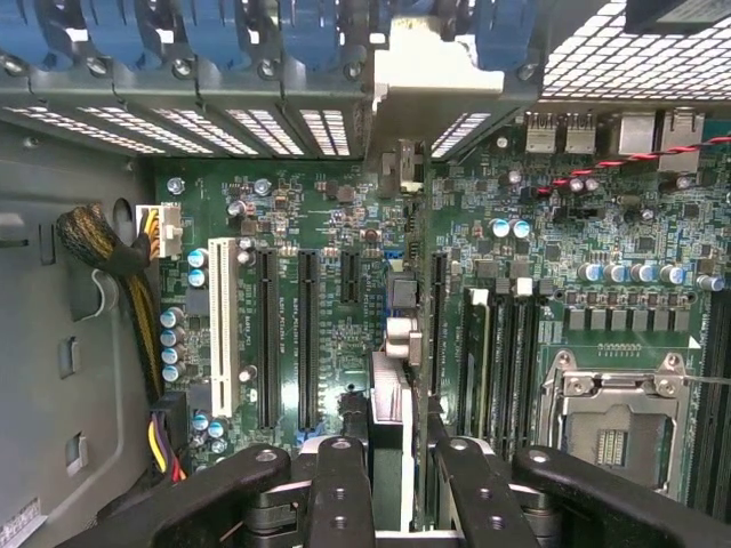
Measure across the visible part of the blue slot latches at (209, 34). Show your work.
Real size: about 1.1 cm
Edge pixels: (188, 40), (237, 27)
Size in the image = sqrt((237 - 188)^2 + (40 - 27)^2) = 51 px
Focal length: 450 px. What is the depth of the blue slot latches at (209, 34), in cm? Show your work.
Depth = focal length * real size / size in the image = 450 * 1.1 / 51 = 9.7 cm
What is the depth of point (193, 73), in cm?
10.5
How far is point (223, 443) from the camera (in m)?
0.228
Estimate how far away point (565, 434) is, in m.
0.227
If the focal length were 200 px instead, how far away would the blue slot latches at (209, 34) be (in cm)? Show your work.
Depth = focal length * real size / size in the image = 200 * 1.1 / 51 = 4.3 cm
